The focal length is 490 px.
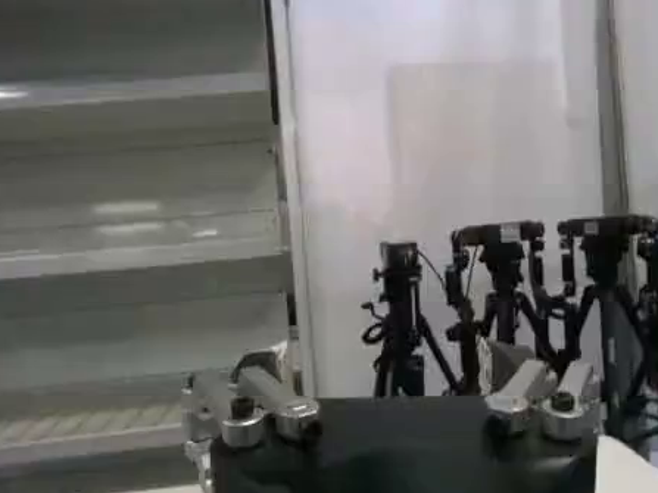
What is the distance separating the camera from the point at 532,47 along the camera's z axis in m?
1.599

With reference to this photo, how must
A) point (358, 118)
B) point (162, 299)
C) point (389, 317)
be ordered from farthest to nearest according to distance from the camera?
point (358, 118) → point (162, 299) → point (389, 317)

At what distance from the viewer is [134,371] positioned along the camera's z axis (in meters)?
1.383

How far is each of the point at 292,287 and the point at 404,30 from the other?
1.087 metres

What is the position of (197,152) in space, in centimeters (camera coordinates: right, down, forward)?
(-36.3, -26.3, 140.9)

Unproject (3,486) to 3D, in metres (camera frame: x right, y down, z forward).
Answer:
(-0.850, 0.630, 1.349)

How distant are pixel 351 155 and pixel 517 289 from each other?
663mm

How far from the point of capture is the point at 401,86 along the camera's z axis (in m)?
1.584

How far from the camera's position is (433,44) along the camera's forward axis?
1591mm

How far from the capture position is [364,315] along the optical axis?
59.14 inches

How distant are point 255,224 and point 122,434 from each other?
24.63 inches

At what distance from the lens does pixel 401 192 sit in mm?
1571

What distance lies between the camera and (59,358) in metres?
1.383

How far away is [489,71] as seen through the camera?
5.238 feet

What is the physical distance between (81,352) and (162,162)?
562 millimetres

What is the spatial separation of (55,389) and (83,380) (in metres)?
0.073

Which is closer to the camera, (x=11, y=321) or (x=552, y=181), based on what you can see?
(x=11, y=321)

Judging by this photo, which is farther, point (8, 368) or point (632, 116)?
point (632, 116)

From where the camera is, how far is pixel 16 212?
4.615ft

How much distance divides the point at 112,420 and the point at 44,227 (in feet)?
1.986

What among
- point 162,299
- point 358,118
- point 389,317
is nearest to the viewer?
point 389,317

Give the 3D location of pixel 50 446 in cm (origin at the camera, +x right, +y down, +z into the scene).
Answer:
(-55.2, 39.9, 101.6)
